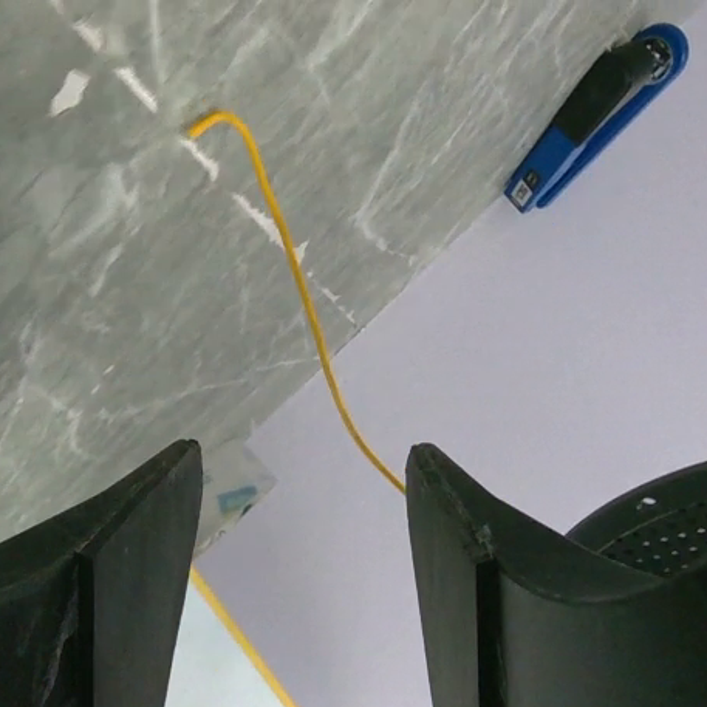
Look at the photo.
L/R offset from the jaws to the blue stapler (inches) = 7.2 right
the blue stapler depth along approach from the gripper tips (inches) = 12.0
